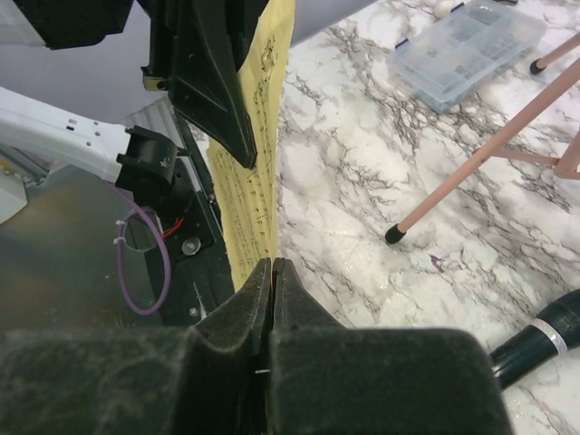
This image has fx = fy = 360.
the surface at (479,312) distance from the surface at (532,181):
19.2 centimetres.
sensor-to-surface at (396,177) distance:
51.2 centimetres.
the surface at (495,309) vs the surface at (56,31) farther:
The surface at (495,309).
d(the surface at (56,31), the surface at (443,208)):
45.5 centimetres.
camera-to-surface at (18,255) distance:
63.0 centimetres.
lens-to-surface at (443,208) distance:
47.1 centimetres.
